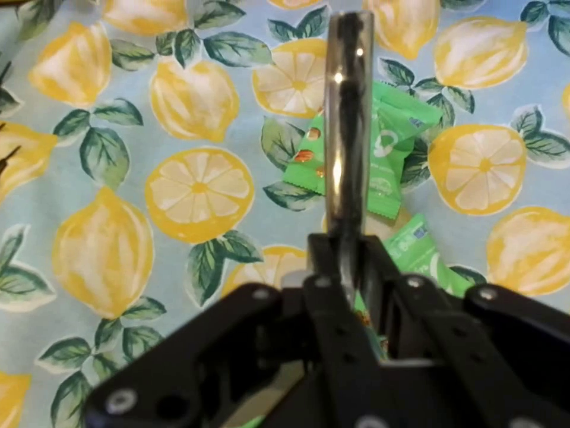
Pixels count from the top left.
which one closer to camera, pixel [222, 146] or pixel [478, 360]?
pixel [478, 360]
Work out how far pixel [384, 161] is from the camera's viewpoint. Use m. Just the number.
0.315
What's the range from the camera to pixel [470, 189]? Use m. Just the number.
0.335
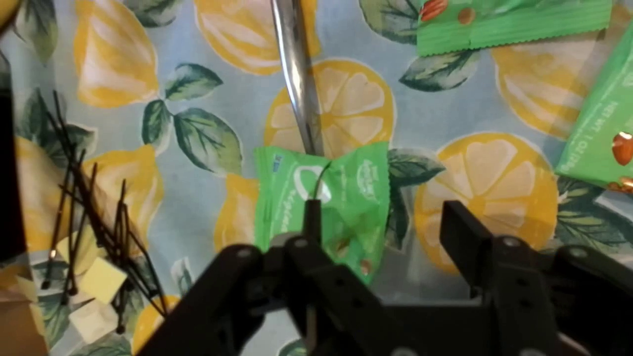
which one closer to camera, pixel [32, 192] or pixel [272, 266]?
pixel [272, 266]
Work out how far pixel [158, 227] is from the camera's viewpoint. Use m. Just the number.
0.240
What's the range from the camera to pixel [554, 53]? Use m. Just the number.
0.185
